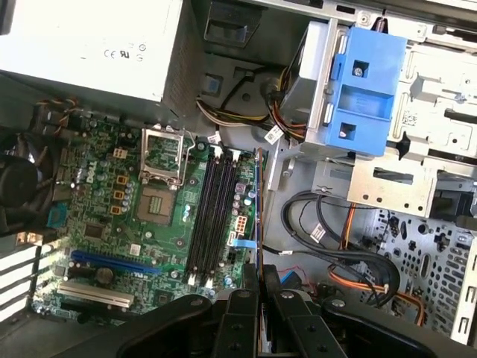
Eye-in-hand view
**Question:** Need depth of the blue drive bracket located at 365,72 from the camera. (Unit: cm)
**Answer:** approximately 20.1 centimetres

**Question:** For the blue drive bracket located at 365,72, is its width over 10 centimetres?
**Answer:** no

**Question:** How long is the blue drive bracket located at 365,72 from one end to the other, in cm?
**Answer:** approximately 8.2 centimetres

